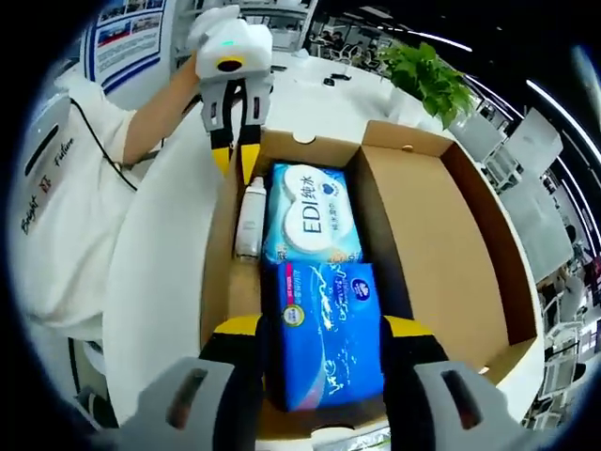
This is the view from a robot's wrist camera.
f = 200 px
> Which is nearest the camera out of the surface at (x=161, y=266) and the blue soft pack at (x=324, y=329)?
The blue soft pack at (x=324, y=329).
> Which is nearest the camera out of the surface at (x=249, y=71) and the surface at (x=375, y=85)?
The surface at (x=249, y=71).
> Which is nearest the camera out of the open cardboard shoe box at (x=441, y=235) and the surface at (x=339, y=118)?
The open cardboard shoe box at (x=441, y=235).
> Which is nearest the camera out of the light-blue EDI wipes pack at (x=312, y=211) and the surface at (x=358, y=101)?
The light-blue EDI wipes pack at (x=312, y=211).
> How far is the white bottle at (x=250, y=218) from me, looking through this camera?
213 millimetres.
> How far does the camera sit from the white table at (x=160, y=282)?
175 millimetres.
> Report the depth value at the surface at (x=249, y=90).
169 millimetres.
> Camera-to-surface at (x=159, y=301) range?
164 millimetres.
